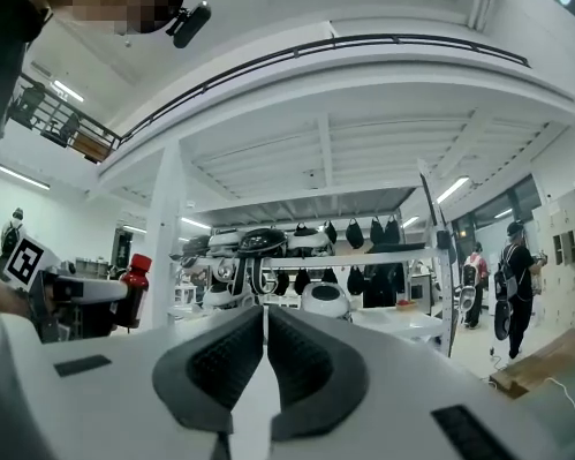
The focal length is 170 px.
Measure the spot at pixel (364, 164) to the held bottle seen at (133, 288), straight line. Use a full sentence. distance from the spot at pixel (364, 164) to the held bottle seen at (133, 288) is roughly 2.8 meters
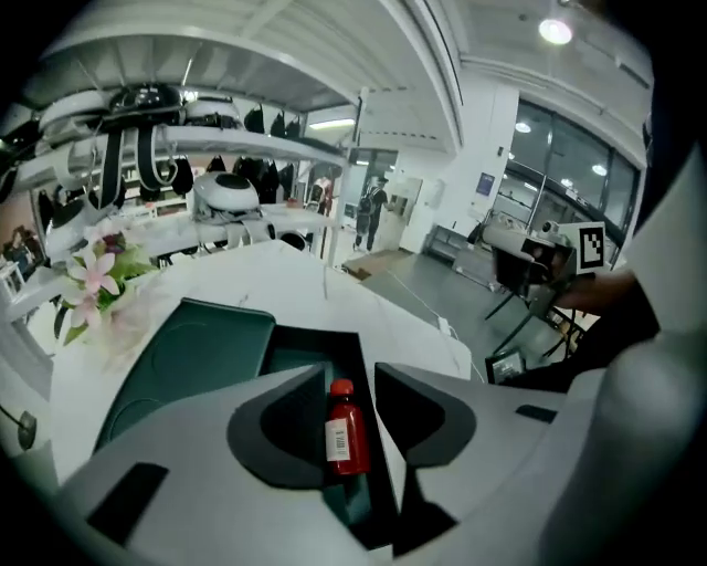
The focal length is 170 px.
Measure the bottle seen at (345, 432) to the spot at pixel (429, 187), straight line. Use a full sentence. distance from the bottle seen at (345, 432) to the spot at pixel (429, 187) is roughly 3.9 meters
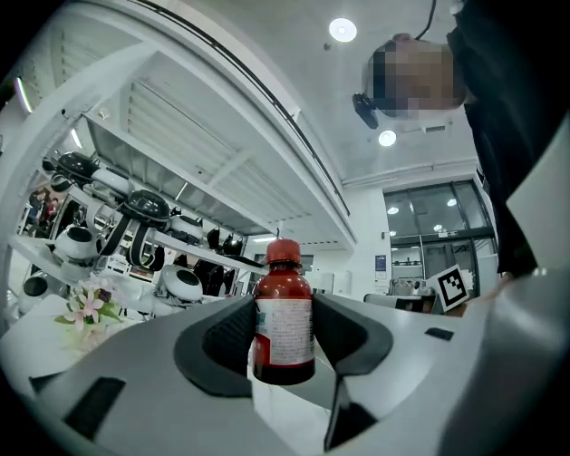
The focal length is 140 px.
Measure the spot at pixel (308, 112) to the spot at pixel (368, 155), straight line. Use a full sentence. distance from the spot at pixel (308, 112) to the spot at pixel (368, 155) is roughly 2.2 meters
